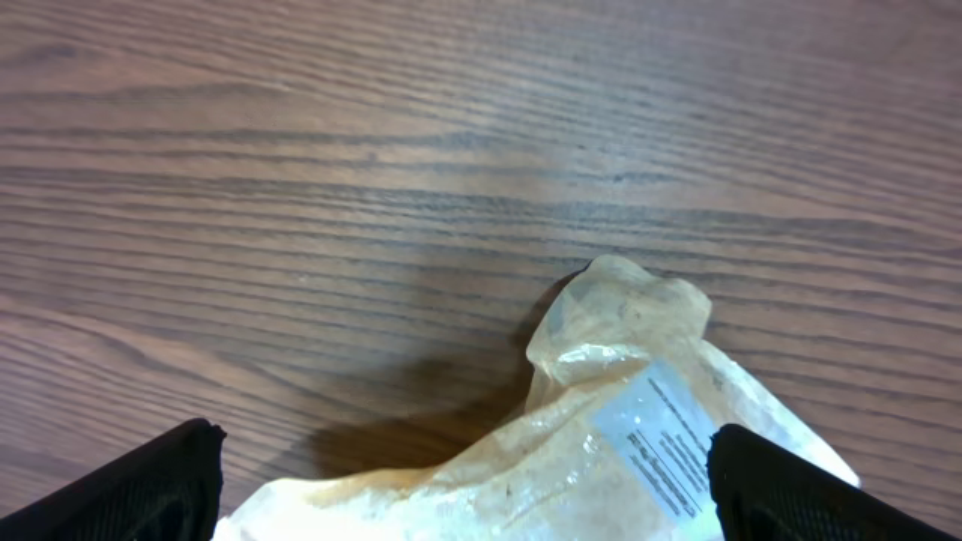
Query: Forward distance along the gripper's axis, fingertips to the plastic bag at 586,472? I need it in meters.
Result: About 0.041 m, forward only.
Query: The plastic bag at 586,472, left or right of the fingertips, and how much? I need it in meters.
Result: 0.035 m right.
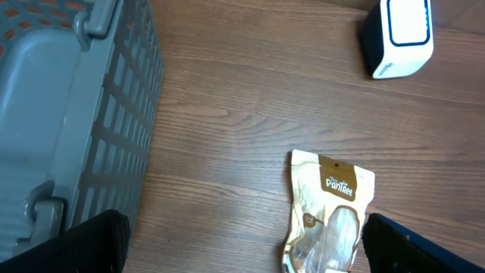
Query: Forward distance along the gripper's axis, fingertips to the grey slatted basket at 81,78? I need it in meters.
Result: About 0.086 m, forward only.
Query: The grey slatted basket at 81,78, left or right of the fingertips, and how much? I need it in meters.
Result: 0.103 m left.
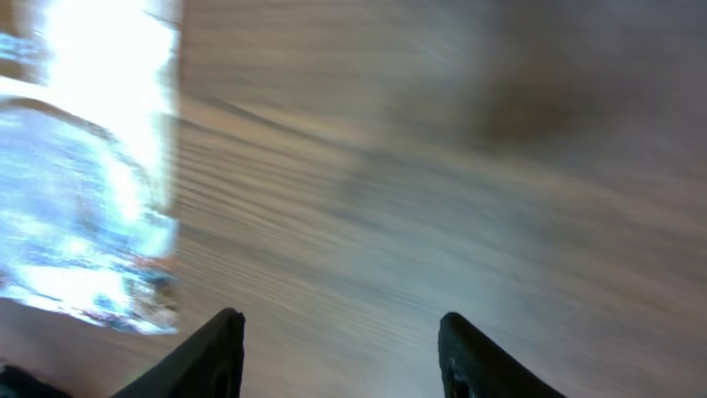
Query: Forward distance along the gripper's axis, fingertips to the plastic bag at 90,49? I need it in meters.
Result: About 0.092 m, forward only.
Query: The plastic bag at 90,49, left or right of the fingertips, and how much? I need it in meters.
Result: 0.112 m left.
